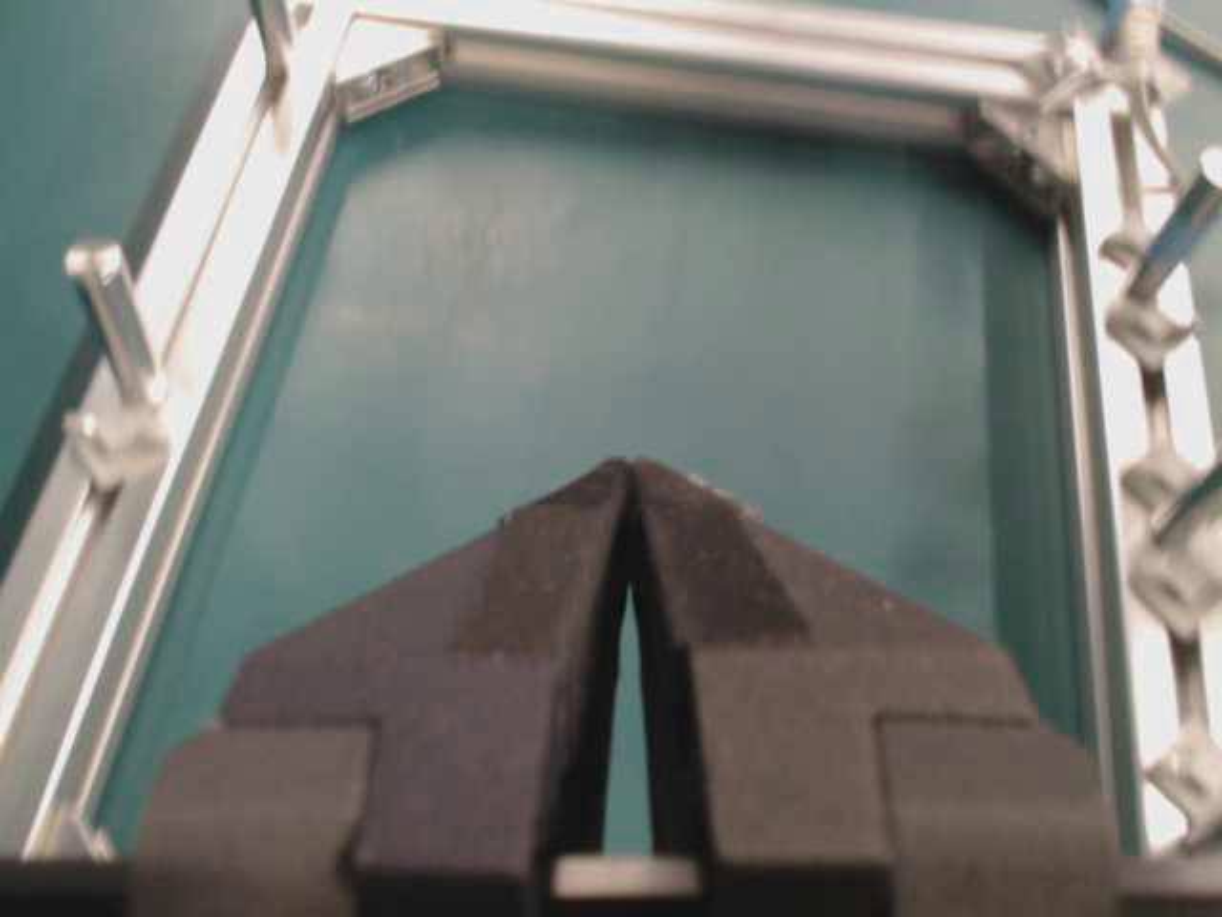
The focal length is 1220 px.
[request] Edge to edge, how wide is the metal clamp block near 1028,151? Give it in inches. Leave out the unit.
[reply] 1.1
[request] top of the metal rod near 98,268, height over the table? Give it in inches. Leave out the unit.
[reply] 3.2
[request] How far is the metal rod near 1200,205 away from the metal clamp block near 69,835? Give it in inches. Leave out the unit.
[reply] 12.6
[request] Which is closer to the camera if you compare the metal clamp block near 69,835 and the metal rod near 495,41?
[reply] metal clamp block
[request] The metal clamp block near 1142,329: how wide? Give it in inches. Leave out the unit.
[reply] 0.8
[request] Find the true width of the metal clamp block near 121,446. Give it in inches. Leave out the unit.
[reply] 0.9
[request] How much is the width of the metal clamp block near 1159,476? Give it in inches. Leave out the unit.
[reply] 0.7
